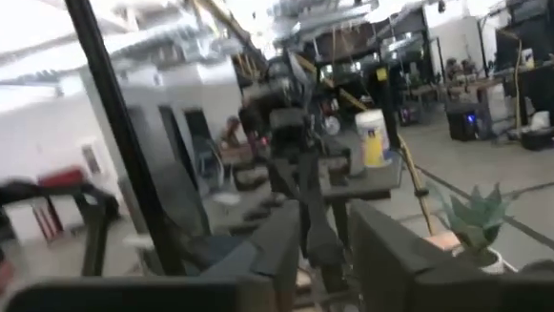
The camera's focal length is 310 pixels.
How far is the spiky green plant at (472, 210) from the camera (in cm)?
62.5
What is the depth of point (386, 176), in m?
1.090
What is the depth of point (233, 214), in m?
1.335
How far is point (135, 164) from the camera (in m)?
0.665
